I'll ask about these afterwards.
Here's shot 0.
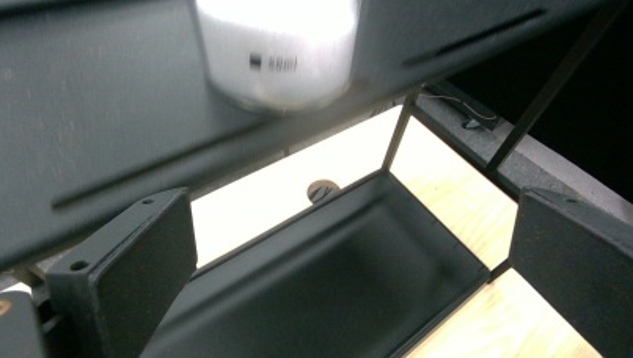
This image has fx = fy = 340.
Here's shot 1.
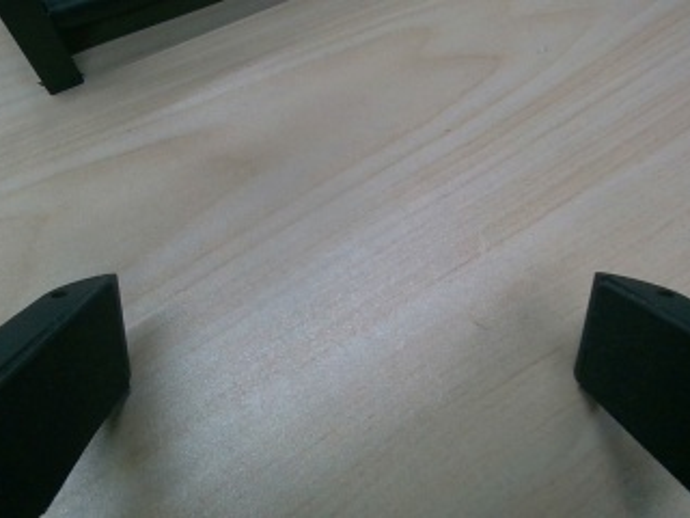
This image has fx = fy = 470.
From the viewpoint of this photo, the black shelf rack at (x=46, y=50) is 137 millimeters away.
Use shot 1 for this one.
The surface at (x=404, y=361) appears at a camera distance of 115 millimeters.
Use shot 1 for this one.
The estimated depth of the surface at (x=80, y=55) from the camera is 158 millimeters.
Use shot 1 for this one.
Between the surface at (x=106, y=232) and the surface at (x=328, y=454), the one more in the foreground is the surface at (x=328, y=454).
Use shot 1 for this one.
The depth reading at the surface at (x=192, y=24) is 169 millimeters.
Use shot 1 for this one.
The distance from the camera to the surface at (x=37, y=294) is 115 millimeters.
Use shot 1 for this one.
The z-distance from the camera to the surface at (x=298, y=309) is 120 millimeters.
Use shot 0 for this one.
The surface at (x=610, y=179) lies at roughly 1169 millimeters from the camera.
